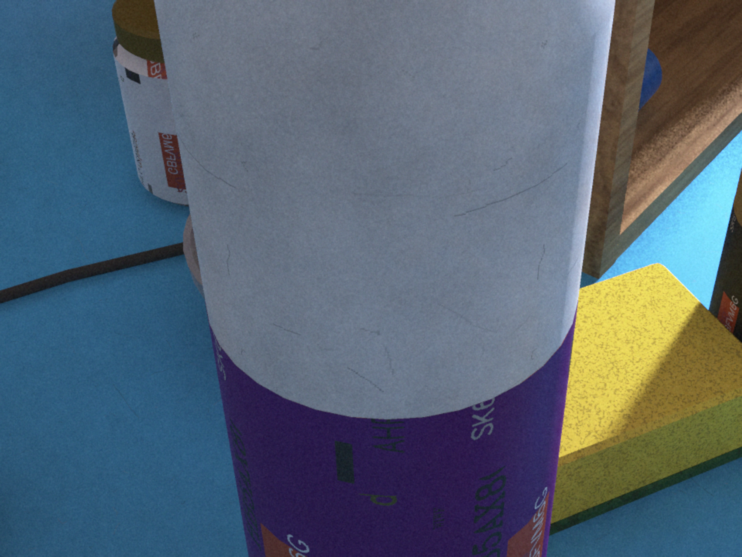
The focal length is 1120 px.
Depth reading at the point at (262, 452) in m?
0.260 meters
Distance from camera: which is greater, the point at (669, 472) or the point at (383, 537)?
The point at (669, 472)
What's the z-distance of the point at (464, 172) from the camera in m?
0.195 meters
